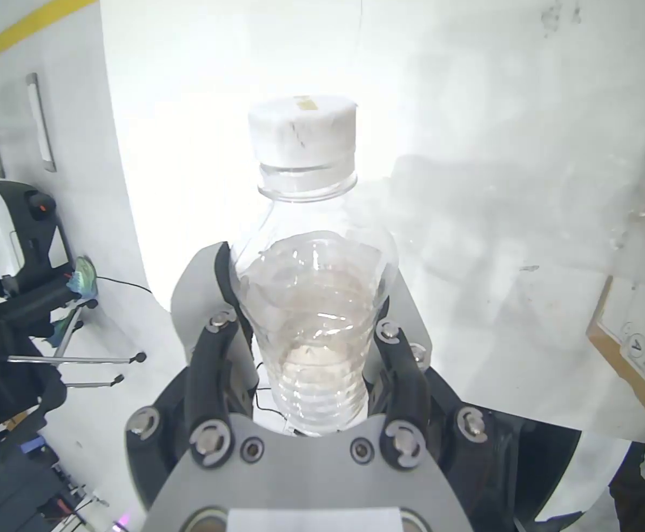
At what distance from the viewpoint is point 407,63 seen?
0.589 feet

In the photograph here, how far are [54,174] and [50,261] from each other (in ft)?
1.641

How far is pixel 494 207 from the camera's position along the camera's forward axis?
19.4 cm

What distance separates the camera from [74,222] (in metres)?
1.332

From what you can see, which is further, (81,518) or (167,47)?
(81,518)

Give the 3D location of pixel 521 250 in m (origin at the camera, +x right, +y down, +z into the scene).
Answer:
(0.151, -0.012, 0.198)

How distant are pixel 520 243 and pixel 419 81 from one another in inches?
5.52

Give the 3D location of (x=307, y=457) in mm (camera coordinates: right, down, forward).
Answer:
(-3, 42, 55)

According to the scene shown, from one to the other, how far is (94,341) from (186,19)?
2194 millimetres

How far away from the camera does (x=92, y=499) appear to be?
314.5cm

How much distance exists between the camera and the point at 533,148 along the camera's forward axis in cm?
17.4

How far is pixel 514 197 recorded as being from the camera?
0.187m

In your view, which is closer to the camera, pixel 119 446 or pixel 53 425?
pixel 119 446

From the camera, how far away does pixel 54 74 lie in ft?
3.451

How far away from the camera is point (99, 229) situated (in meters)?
1.281

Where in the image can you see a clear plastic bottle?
[311,304]

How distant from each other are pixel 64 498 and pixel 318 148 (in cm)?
624.7

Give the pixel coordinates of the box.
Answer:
(620,347)

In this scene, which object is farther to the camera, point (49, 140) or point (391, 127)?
point (49, 140)
